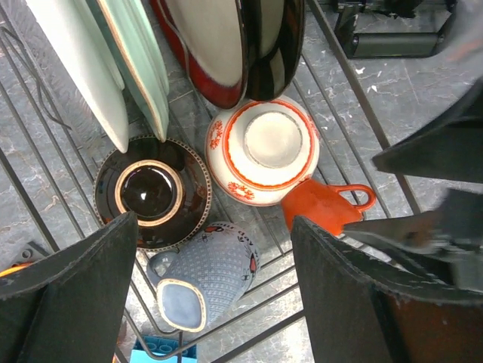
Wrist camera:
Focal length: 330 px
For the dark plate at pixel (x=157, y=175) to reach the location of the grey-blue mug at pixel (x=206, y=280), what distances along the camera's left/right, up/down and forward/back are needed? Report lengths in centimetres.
right: 4.0 centimetres; down: 7.7 centimetres; back: 2.2 centimetres
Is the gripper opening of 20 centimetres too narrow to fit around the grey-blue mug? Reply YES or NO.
NO
